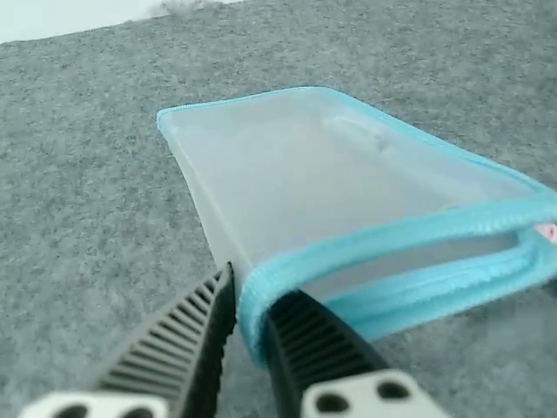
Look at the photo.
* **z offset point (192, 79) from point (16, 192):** 7 centimetres.
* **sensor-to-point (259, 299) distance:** 11 centimetres.
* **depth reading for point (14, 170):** 27 centimetres.
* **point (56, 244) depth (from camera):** 23 centimetres.
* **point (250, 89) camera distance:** 32 centimetres.
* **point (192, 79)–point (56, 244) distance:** 17 centimetres.
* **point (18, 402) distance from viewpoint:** 18 centimetres.
